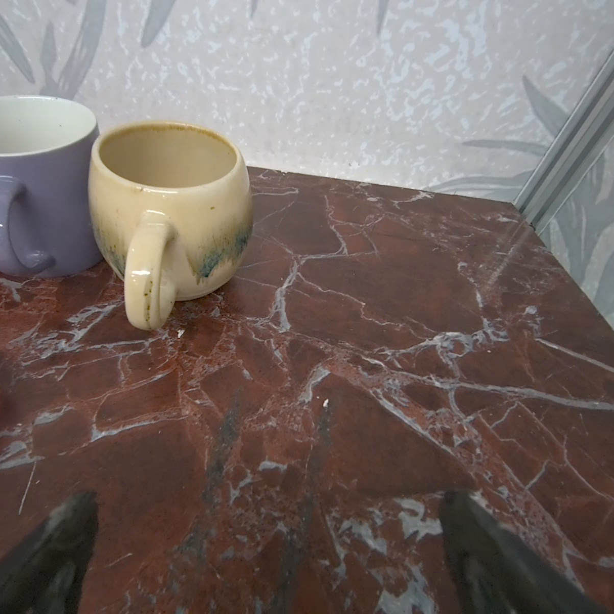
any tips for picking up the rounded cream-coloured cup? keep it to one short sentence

grip it gently by the handle that sticks out toward the camera, and avoid bumping the purple mug next to it.

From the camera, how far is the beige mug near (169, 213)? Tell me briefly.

In camera coordinates, the beige mug near (169, 213) has a depth of 18.2 cm.

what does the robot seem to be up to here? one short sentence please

it looks like it may be getting ready to pick up or move a mug.

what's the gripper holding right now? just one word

nothing

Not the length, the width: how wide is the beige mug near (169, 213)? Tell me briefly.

The real width of the beige mug near (169, 213) is roughly 9.4 cm.

